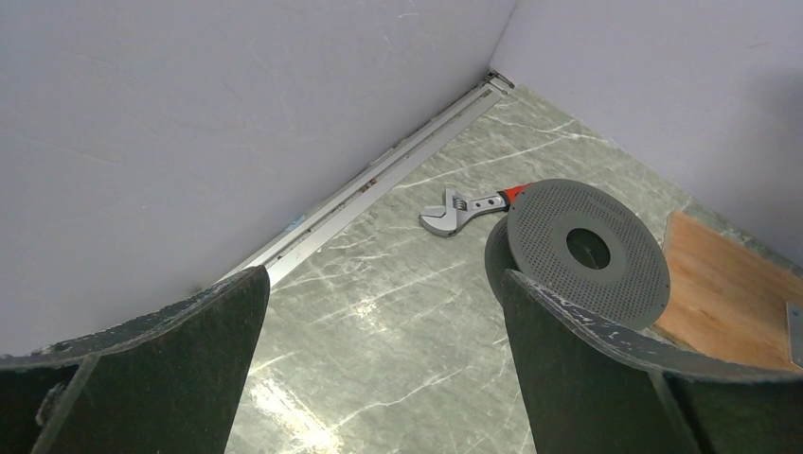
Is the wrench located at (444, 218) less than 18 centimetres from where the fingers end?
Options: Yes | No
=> No
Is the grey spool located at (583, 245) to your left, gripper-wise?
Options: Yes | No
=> No
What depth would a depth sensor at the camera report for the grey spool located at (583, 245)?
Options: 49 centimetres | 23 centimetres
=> 49 centimetres
